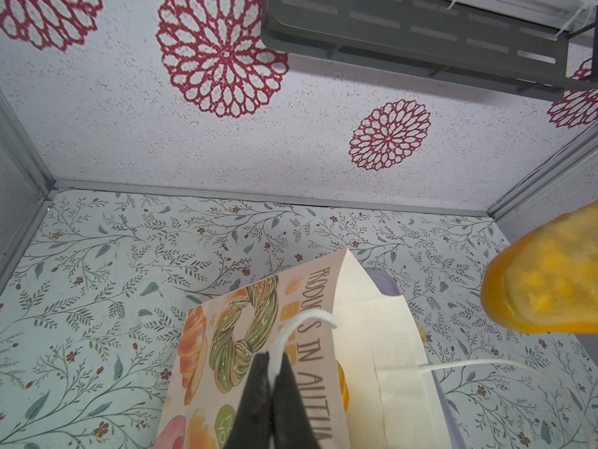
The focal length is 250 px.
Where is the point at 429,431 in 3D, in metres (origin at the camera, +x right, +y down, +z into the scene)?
(0.112, 0.169, 0.235)

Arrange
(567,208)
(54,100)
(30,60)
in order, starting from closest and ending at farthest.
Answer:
(30,60) → (54,100) → (567,208)

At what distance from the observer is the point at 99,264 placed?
411 mm

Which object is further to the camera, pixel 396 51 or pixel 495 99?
pixel 495 99

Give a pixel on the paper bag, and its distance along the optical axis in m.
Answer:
[243, 334], 0.233 m

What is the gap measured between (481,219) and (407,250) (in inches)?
12.03

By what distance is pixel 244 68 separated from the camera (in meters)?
0.41

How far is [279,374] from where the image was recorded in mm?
80

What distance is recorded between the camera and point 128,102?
1.360 ft

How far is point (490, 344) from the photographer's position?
1.799 feet

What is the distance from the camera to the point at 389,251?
616 mm

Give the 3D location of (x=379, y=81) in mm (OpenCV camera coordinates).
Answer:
(142, -245, 479)

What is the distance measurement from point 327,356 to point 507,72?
43.8 cm

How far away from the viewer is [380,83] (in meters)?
0.48

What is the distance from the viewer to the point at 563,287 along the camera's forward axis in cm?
15.3

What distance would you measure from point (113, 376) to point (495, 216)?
1013 mm

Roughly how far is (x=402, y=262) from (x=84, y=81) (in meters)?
0.70

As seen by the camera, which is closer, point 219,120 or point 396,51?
point 396,51
